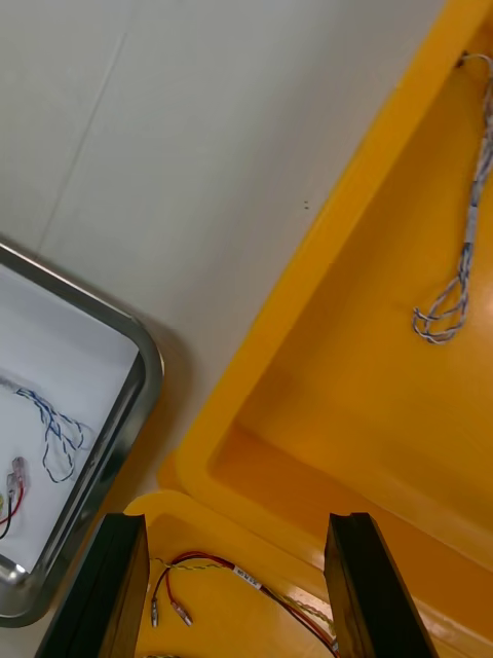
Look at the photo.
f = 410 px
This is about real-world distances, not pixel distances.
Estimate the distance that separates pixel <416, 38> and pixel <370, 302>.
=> About 14.6 centimeters.
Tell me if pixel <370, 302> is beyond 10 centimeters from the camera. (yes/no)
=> Yes
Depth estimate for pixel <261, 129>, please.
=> Around 23.6 centimeters.
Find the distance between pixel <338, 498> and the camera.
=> The depth is 25.9 centimeters.
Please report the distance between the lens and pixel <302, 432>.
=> 26.9 centimeters from the camera.
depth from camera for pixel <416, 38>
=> Its depth is about 21.8 centimeters.
